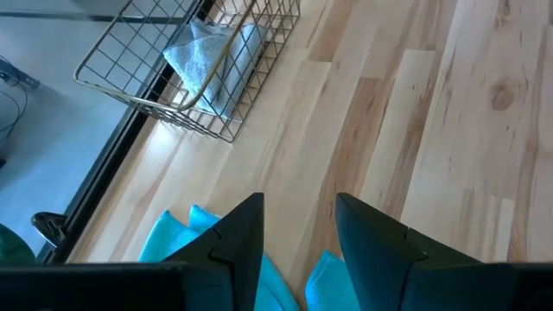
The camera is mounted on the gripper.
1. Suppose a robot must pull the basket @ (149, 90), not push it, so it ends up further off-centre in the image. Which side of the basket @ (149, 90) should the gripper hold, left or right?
Left
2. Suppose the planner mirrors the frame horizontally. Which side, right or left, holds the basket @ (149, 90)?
Right
